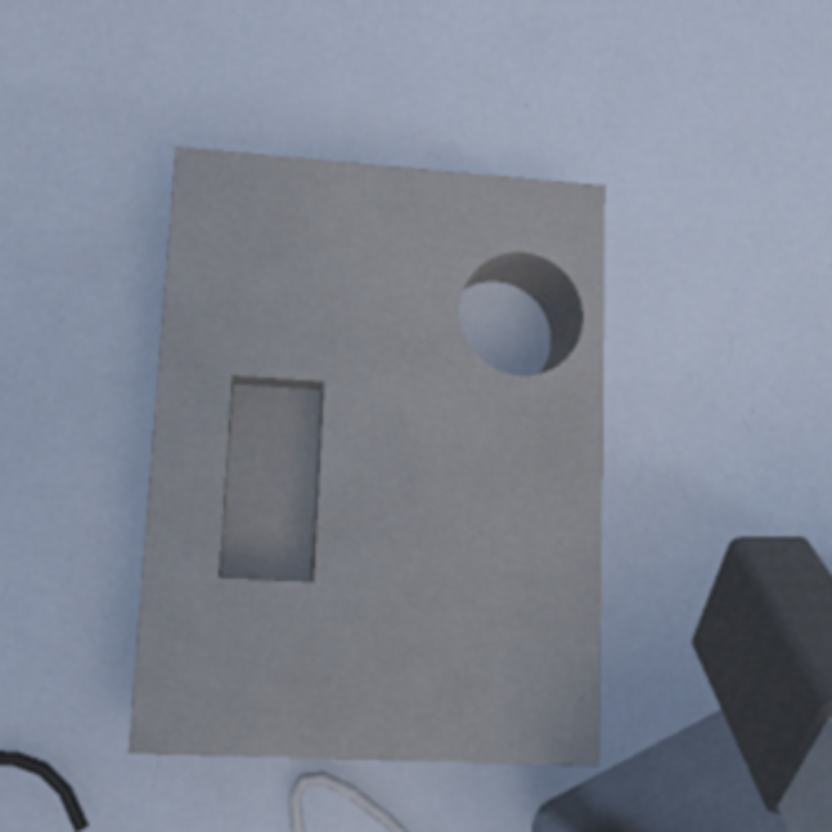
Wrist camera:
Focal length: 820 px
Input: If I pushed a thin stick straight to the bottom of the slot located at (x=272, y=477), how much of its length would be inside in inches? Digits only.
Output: 0.5
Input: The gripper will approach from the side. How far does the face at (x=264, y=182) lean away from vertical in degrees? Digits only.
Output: 90
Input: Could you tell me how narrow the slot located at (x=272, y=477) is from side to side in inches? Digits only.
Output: 0.9
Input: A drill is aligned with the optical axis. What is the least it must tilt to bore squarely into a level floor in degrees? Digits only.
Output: 14
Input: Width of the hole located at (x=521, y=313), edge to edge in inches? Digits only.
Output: 1.3
